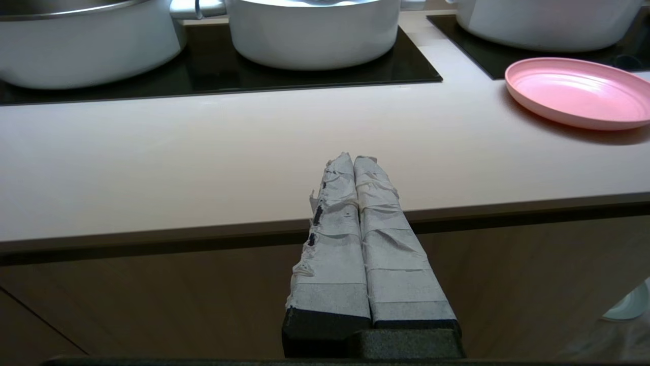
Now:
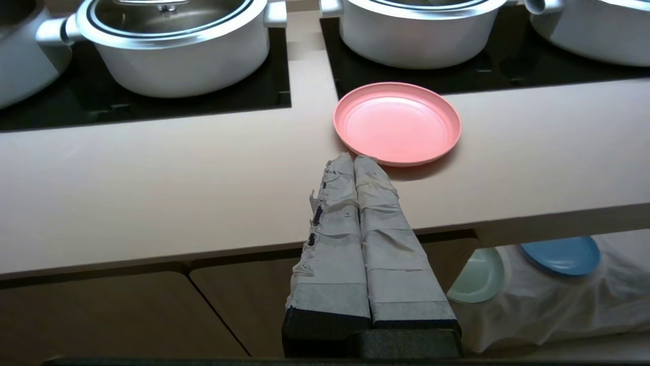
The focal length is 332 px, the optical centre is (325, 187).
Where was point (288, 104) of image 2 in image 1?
[439, 79]
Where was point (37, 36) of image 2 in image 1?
[171, 6]
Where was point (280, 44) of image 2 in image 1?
[401, 33]
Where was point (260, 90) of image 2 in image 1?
[399, 68]
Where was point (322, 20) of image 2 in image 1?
[431, 17]
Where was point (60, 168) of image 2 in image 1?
[206, 130]
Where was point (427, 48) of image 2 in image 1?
[579, 27]
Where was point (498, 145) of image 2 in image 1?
out of view
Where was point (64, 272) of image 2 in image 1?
[247, 235]
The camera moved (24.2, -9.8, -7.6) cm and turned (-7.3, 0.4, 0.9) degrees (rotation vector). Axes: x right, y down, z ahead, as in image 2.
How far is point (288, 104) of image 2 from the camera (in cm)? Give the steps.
In image 1: (439, 79)
Lens distortion: small
Corrected for the turn = (439, 79) rotated by (7.3, -0.4, -0.9) degrees = (440, 28)
Shift in x = 440 − 288 = 152 px
Pixels from centre = 440 − 325 = 115 px
Depth = (focal length × move right − pixels from centre × move ahead) ÷ shift = (332 × 24.2 − 115 × (-7.6)) ÷ 152 = (8034.4 − (-874)) ÷ 152 = 8908.4 ÷ 152 = 58.6 cm
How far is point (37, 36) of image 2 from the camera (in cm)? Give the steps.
In image 1: (171, 6)
Lens distortion: small
Corrected for the turn = (171, 6) rotated by (7.3, -0.4, -0.9) degrees = (152, -51)
Shift in x = 152 − 37 = 115 px
Pixels from centre = 152 − 325 = -173 px
Depth = (focal length × move right − pixels from centre × move ahead) ÷ shift = (332 × 24.2 − (-173) × (-7.6)) ÷ 115 = (8034.4 − 1314.8) ÷ 115 = 6719.6 ÷ 115 = 58.4 cm
